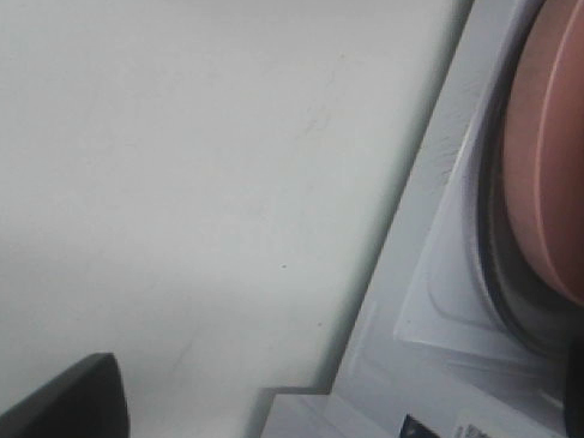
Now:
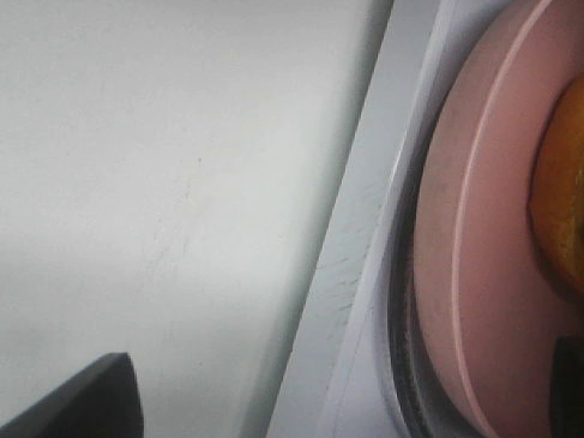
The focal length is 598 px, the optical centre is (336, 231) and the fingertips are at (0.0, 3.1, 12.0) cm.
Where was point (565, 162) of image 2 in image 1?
out of view
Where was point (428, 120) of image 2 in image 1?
[521, 32]
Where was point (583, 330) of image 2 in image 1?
out of view
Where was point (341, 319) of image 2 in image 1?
[442, 180]
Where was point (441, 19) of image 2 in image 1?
out of view
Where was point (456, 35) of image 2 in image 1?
out of view
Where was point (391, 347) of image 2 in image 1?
[477, 208]
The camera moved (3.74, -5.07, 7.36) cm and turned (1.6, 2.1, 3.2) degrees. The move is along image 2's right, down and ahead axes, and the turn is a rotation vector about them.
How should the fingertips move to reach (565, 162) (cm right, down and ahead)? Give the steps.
Same point in image 1: out of view, so can't triangulate
Depth ~ 23.5 cm
Right of the camera = (x - centre x) * depth / focal length = (565 - 336) * 23.5 / 598 = 9.0 cm
Down from the camera = (y - centre y) * depth / focal length = (162 - 231) * 23.5 / 598 = -2.7 cm
From the fingertips = (right, down, depth) - fingertips = (9.0, -2.7, 23.5) - (0.0, 3.1, 12.0) = (9.0, -5.8, 11.5) cm
Between the fingers? no
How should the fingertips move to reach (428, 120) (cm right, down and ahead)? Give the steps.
Same point in image 1: (521, 32)
Lens distortion: small
Corrected for the turn = (521, 32) rotated by (-1.6, -2.1, -3.2) degrees = (485, 43)
Shift in y = 43 - 120 = -77 px
Pixels from centre = 43 - 231 = -188 px
Depth = (focal length * move down - pixels from centre * move ahead) / shift = (598 * (-5.07) - (-188) * 7.36) / (-77) = (-3031.86 - (-1383.68)) / (-77) = -1648.18 / (-77) = 21.4 cm
Right of the camera = (x - centre x) * depth / focal length = (428 - 336) * 21.4 / 598 = 3.3 cm
Down from the camera = (y - centre y) * depth / focal length = (120 - 231) * 21.4 / 598 = -4.0 cm
From the fingertips = (right, down, depth) - fingertips = (3.3, -4.0, 21.4) - (0.0, 3.1, 12.0) = (3.3, -7.1, 9.4) cm
Between the fingers? no
